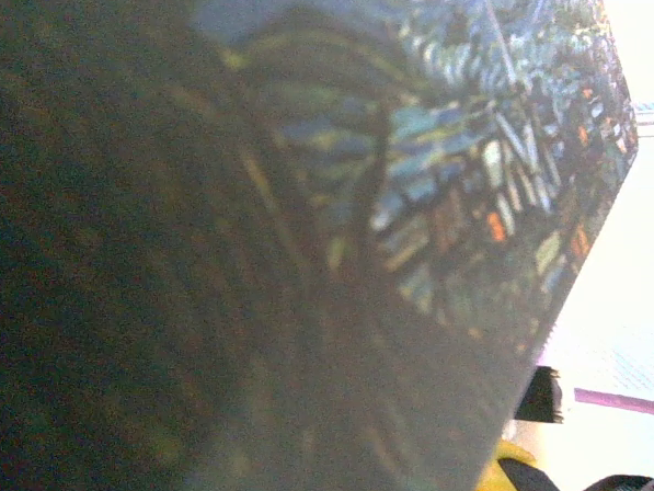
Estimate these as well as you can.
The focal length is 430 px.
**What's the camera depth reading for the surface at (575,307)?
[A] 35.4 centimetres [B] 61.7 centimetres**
B

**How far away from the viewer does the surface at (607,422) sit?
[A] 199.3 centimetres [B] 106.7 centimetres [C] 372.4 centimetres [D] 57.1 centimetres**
D

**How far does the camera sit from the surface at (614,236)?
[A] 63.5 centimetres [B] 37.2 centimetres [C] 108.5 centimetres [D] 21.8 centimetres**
A

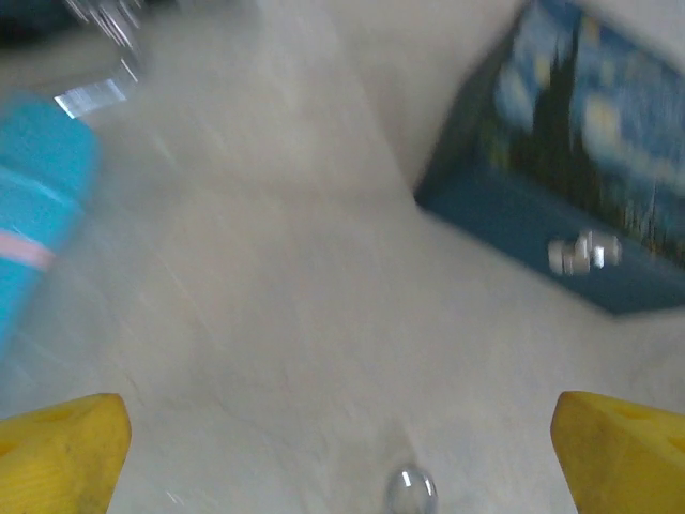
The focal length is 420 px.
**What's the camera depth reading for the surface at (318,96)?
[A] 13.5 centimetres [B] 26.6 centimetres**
B

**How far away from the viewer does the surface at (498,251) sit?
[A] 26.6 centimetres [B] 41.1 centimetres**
A

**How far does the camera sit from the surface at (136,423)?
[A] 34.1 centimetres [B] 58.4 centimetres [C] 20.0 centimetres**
C

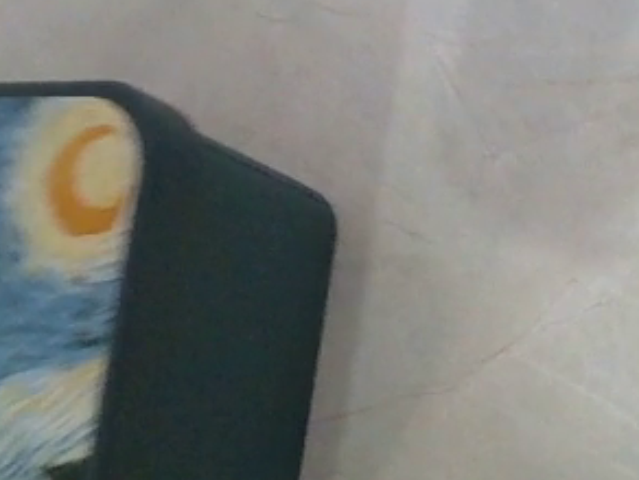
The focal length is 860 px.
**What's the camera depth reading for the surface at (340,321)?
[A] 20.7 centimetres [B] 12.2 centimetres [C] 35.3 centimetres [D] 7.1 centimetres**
A

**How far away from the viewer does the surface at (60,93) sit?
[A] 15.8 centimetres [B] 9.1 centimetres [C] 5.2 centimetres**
A

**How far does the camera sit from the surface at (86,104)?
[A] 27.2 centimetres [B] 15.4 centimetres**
B

